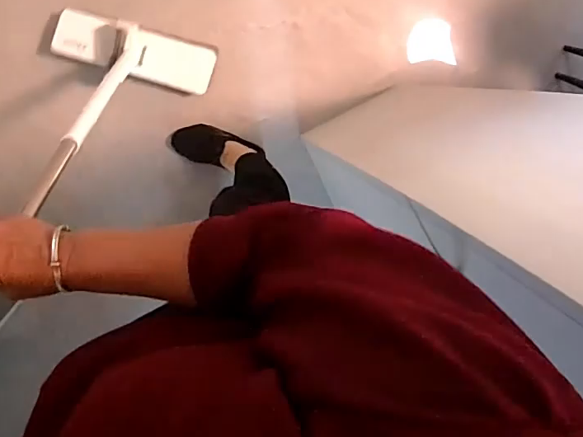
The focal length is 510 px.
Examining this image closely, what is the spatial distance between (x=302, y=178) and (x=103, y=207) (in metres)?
0.531

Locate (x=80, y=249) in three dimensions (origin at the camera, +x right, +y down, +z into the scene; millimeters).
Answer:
(-175, 29, 402)

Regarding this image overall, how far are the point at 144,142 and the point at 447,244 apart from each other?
2.952 feet

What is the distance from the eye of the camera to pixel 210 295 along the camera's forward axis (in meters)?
0.373

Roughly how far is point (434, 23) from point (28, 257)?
4.031 feet

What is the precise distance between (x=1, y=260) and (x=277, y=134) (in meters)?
0.979

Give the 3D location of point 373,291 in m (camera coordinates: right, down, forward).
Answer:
(0.043, 0.038, 0.265)

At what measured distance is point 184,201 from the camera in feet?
4.388

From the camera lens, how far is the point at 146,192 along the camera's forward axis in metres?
1.293

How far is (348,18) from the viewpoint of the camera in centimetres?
126.1

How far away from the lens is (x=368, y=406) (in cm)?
18.5

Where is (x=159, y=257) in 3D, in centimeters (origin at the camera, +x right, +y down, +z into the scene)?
(-10.1, 3.1, 38.7)

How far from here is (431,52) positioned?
1303mm

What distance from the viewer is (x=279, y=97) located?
4.131 feet

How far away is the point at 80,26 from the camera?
1122mm

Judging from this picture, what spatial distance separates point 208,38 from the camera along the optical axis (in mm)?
1185
